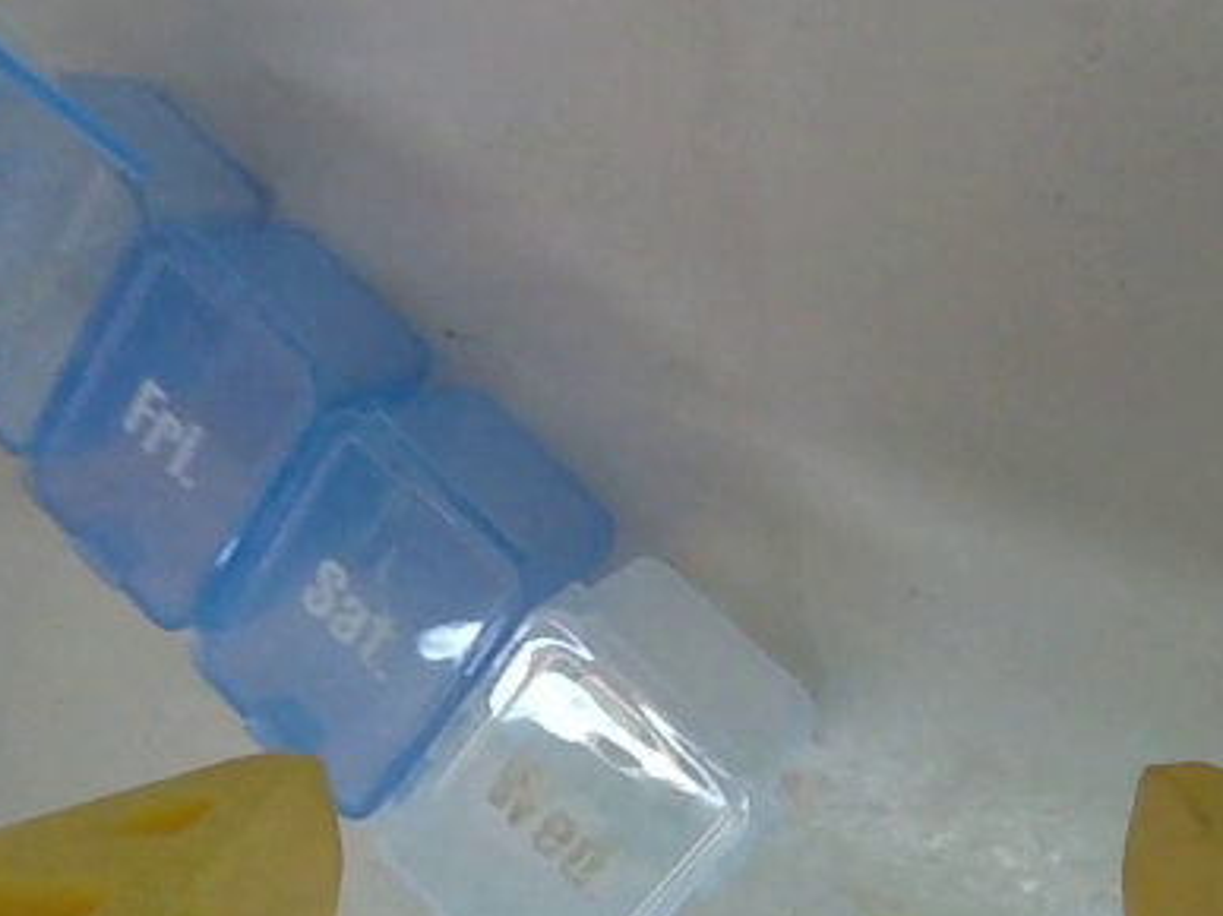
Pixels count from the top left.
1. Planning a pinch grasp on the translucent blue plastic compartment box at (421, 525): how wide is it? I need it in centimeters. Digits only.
2.8
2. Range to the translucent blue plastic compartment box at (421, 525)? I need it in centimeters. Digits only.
12.1
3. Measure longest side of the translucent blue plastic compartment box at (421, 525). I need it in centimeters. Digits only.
4.3
